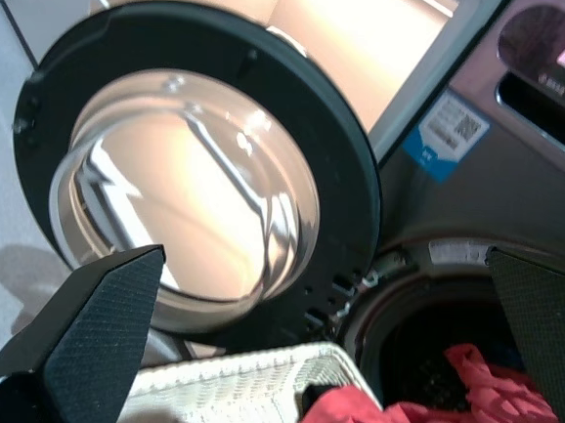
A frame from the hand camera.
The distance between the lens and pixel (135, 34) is 13.5 in.
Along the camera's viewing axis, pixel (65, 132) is 16.5 in out.
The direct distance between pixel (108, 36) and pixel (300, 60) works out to 6.8 in.
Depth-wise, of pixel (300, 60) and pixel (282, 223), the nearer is pixel (300, 60).
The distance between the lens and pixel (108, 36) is 13.6 in.
